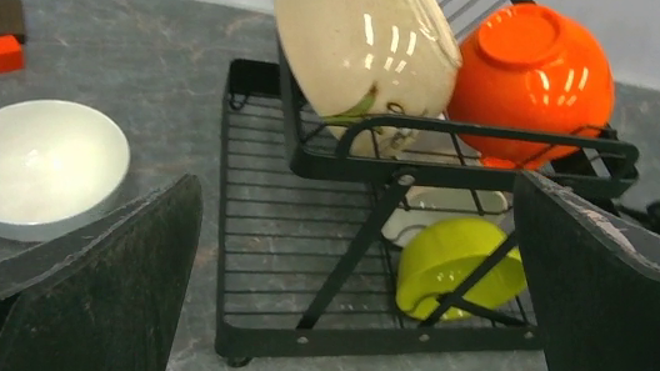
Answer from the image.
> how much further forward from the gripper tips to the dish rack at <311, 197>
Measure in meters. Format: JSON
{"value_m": 0.201}
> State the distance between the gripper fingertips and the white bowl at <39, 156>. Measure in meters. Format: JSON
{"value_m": 0.387}
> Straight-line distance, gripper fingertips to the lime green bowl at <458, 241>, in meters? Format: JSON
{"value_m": 0.294}
